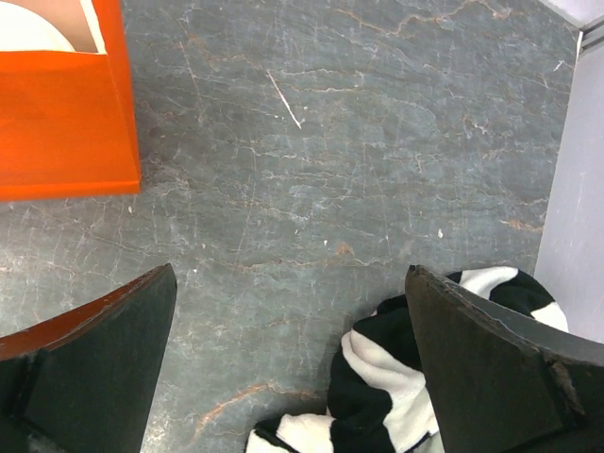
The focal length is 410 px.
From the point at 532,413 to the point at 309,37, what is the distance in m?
0.440

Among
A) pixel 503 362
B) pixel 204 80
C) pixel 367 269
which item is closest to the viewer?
pixel 503 362

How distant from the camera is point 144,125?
1.223 ft

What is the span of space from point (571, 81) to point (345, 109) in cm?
36.1

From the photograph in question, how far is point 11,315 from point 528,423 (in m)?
0.373

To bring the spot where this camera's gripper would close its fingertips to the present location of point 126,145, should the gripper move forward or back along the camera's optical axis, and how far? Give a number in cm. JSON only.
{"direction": "forward", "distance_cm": 5.6}

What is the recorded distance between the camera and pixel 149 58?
381mm

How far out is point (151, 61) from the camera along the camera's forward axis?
381 mm

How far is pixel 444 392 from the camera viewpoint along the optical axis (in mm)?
113

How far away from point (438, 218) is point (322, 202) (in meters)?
0.145

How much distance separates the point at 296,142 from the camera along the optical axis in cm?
42.3

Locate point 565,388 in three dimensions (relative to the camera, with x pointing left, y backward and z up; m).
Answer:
(-0.041, -0.063, -0.025)

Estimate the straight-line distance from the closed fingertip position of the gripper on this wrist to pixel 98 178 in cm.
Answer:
19.7

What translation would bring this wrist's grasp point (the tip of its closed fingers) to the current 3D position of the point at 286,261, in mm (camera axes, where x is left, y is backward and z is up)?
(11, -256, -18)

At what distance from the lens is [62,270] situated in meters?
0.338

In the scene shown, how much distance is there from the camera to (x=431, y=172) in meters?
0.477

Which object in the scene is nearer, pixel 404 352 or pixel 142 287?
pixel 142 287

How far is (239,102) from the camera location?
1.332ft

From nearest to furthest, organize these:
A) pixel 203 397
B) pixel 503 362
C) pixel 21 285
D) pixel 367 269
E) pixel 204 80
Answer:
pixel 503 362, pixel 21 285, pixel 203 397, pixel 204 80, pixel 367 269

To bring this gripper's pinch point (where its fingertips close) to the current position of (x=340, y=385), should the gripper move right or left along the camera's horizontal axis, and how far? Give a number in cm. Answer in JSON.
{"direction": "right", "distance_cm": 3.9}

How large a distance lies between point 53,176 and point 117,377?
203 mm

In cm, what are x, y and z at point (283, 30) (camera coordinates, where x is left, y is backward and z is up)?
(2.0, -43.1, 20.8)

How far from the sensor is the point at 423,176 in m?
0.472

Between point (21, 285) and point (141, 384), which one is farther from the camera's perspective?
point (21, 285)

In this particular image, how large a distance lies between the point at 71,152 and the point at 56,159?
0.017 meters

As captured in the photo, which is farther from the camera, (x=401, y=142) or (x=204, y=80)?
(x=401, y=142)

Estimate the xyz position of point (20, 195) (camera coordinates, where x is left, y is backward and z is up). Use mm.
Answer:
(218, -308, 24)
